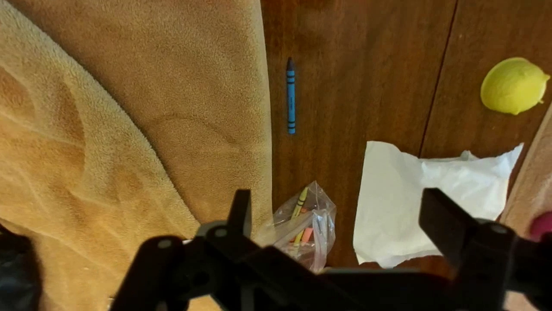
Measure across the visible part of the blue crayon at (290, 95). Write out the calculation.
True size: about 8.5 cm
Endpoints: (290, 58), (291, 134)
Size in pixels = sqrt((291 - 290)^2 + (134 - 58)^2) = 76 px
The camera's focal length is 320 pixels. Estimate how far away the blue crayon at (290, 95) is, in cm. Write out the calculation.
Depth = focal length * true size / size in pixels = 320 * 8.5 / 76 = 35.8 cm
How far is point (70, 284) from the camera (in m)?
0.451
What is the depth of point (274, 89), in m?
0.350
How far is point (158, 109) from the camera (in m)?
0.354
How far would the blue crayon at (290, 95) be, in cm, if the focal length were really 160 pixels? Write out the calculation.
Depth = focal length * true size / size in pixels = 160 * 8.5 / 76 = 17.9 cm
